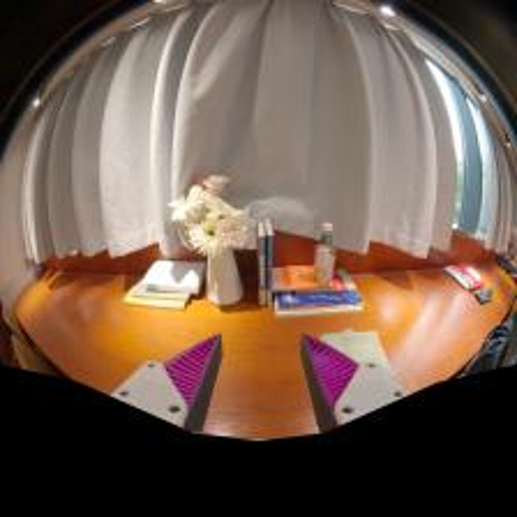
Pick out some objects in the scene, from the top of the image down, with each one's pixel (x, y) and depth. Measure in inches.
clear plastic bottle: [324, 257], 23.8 in
white book: [165, 275], 27.2 in
orange book: [301, 278], 27.3 in
white flower vase: [222, 282], 24.8 in
blue book: [305, 298], 24.8 in
yellow book: [169, 303], 25.1 in

